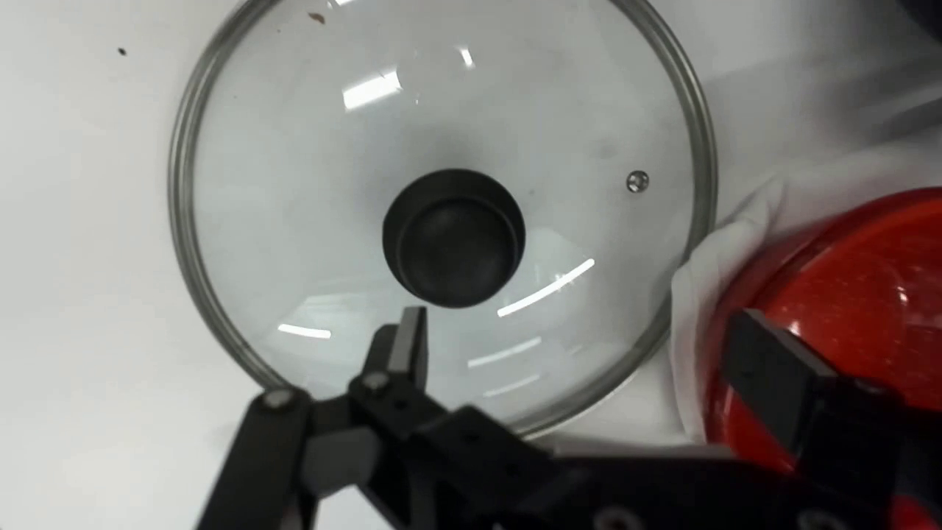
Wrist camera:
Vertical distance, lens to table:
9.9 inches
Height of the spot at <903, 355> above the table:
1.5 inches
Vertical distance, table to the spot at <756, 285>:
2.6 inches
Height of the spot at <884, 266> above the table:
1.3 inches
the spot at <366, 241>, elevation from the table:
0.0 inches
